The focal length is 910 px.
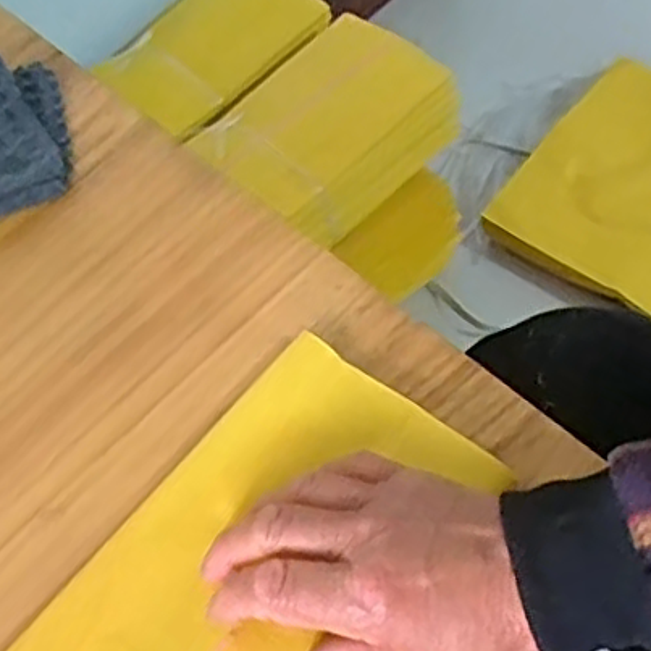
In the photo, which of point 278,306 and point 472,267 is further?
point 472,267

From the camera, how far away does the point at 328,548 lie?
334 mm

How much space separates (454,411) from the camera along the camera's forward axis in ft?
1.360

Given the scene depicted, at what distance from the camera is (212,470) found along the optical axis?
410 mm

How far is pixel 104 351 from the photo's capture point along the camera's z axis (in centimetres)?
45.3

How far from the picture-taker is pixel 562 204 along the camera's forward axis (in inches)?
37.24

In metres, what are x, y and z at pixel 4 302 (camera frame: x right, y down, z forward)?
(-0.167, -0.012, 0.475)

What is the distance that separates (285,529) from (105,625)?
0.099 m

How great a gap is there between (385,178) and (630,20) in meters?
0.850

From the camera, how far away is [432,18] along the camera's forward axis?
1.485 meters

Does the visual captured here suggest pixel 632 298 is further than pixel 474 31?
No

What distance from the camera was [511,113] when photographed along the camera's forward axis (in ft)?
3.378

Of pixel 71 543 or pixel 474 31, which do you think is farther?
pixel 474 31

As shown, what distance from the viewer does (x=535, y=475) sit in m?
0.396

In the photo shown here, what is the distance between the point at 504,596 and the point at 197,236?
0.830ft

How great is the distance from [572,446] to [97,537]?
216 millimetres

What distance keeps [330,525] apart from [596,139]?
0.738 metres

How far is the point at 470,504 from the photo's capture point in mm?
339

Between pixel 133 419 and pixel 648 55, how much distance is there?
1297mm

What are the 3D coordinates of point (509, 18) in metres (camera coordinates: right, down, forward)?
(0.299, -0.498, 1.471)

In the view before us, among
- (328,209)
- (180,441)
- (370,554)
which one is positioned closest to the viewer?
(370,554)

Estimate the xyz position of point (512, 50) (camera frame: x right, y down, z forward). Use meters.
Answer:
(0.315, -0.462, 1.524)

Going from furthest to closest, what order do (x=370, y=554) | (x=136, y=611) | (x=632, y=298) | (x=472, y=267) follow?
1. (x=472, y=267)
2. (x=632, y=298)
3. (x=136, y=611)
4. (x=370, y=554)
